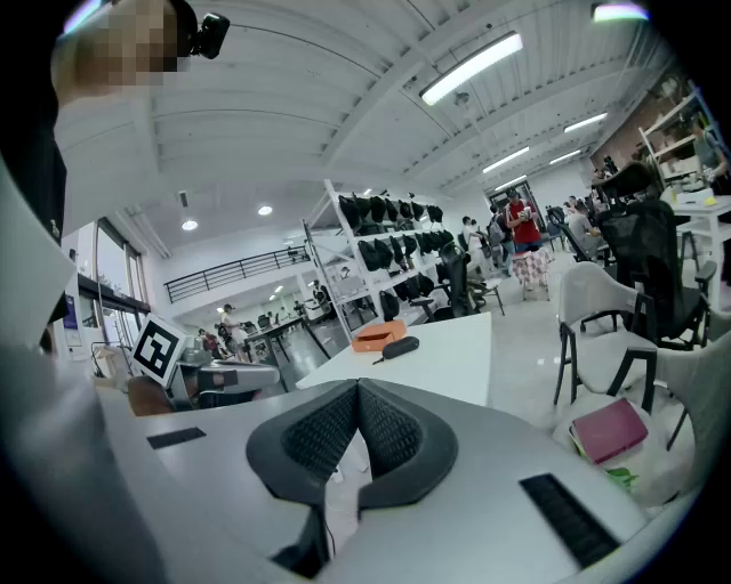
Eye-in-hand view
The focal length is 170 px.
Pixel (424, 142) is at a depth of 91.5 in.
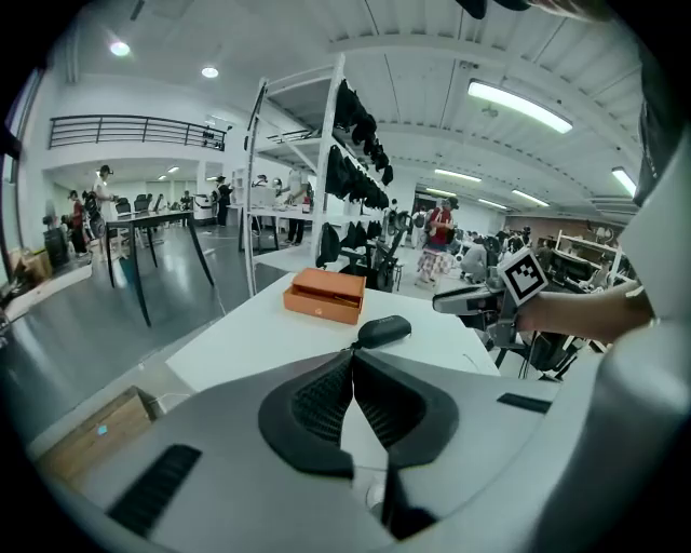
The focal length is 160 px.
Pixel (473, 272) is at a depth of 125.4 in.
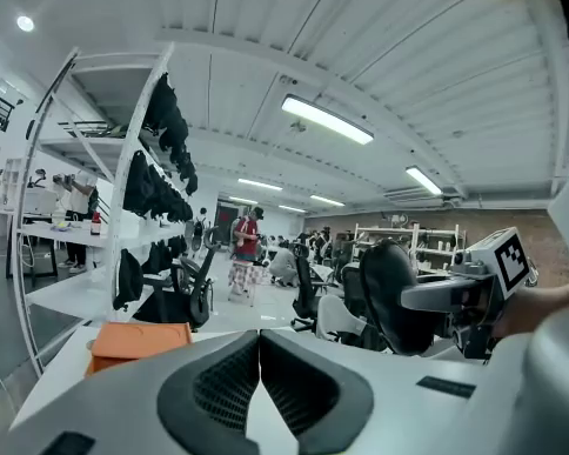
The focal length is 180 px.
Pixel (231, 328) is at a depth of 74.5 in.
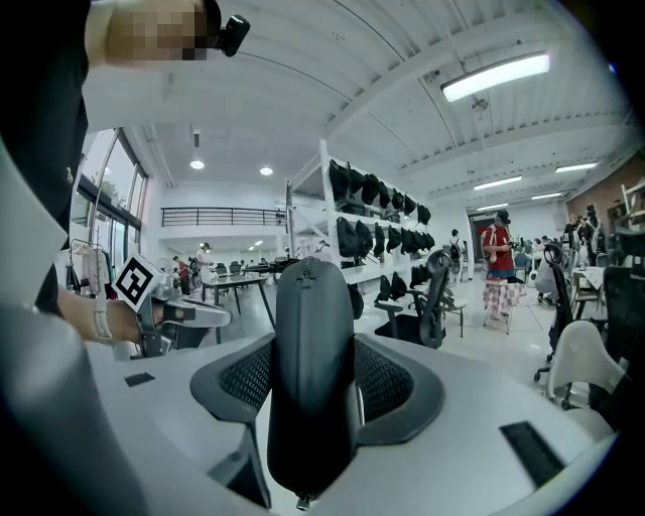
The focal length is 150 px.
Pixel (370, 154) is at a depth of 91.2 in.
